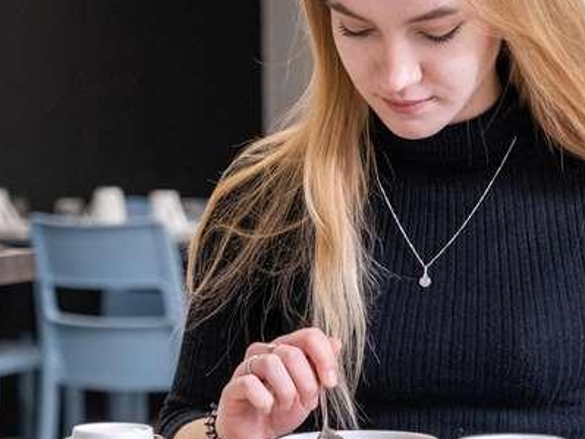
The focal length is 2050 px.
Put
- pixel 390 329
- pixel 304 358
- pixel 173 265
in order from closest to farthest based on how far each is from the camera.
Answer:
1. pixel 304 358
2. pixel 390 329
3. pixel 173 265

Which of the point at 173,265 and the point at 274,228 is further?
the point at 173,265

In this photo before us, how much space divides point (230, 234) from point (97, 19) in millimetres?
5166

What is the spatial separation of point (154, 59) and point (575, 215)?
5.46 m

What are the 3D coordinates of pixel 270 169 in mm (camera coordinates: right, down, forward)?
(-22, -49, 2034)

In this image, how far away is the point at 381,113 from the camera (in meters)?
1.83

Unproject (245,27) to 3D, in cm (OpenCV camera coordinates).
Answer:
(-18, -72, 769)

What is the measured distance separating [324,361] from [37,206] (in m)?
5.40

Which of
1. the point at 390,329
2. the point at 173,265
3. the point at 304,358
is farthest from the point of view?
the point at 173,265

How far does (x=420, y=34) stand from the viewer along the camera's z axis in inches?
69.1

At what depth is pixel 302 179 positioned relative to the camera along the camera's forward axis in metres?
2.00

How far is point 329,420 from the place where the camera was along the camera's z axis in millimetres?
1881

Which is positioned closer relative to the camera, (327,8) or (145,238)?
(327,8)

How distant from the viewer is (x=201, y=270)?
6.64 ft

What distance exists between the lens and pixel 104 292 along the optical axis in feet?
20.3

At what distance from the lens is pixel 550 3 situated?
6.10 ft

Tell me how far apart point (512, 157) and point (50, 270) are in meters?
3.55

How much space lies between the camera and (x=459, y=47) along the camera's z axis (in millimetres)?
1781

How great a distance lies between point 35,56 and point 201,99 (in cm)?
84

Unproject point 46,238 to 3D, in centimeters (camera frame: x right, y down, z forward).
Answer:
(-65, 5, 540)

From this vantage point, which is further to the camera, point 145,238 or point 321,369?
point 145,238

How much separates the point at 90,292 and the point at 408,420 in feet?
17.3

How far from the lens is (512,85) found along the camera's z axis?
198 centimetres
